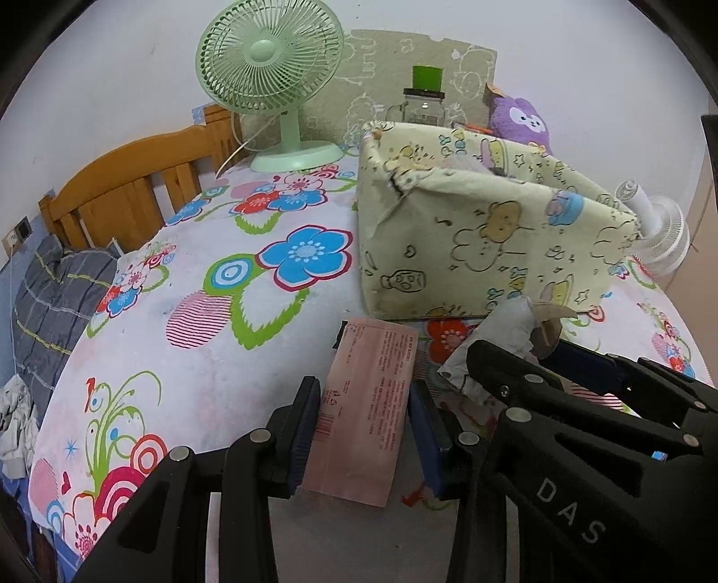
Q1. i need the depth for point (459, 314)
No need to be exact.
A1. about 16 centimeters

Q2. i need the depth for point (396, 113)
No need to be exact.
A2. about 38 centimeters

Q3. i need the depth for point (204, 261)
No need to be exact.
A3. about 22 centimeters

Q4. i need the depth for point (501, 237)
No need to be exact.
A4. about 12 centimeters

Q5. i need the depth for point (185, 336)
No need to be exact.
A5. about 17 centimeters

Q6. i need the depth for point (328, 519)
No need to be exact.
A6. about 10 centimeters

